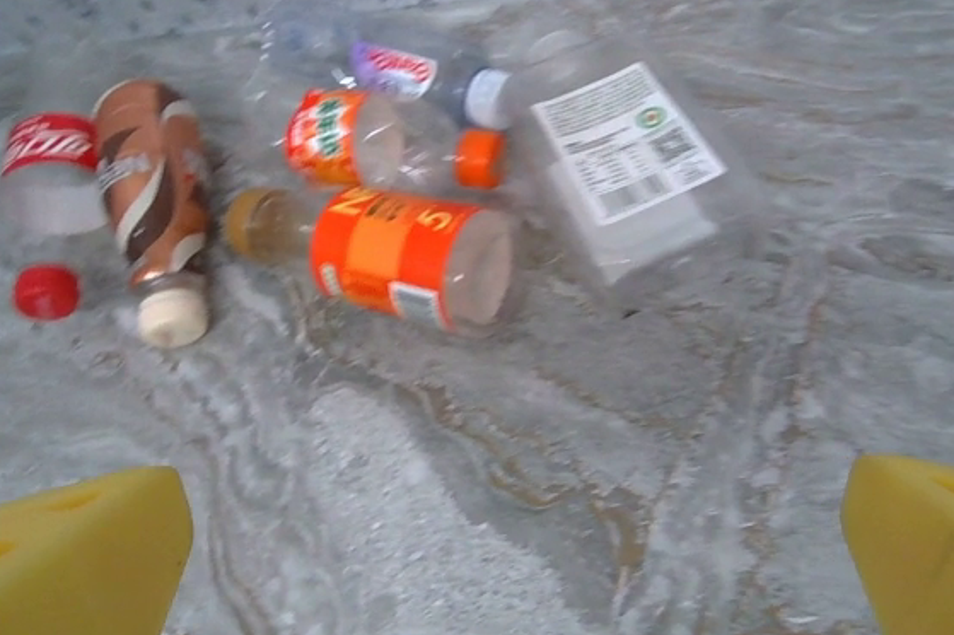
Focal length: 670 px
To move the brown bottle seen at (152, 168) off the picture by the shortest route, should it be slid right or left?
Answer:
Left.
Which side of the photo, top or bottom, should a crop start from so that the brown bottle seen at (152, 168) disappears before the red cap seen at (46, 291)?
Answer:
Top.
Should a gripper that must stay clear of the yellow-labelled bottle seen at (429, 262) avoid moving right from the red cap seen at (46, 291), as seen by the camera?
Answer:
Yes.
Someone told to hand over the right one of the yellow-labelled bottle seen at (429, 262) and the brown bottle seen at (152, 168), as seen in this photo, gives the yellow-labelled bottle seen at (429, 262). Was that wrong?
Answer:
No.
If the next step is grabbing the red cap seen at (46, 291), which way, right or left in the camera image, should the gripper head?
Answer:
Left.
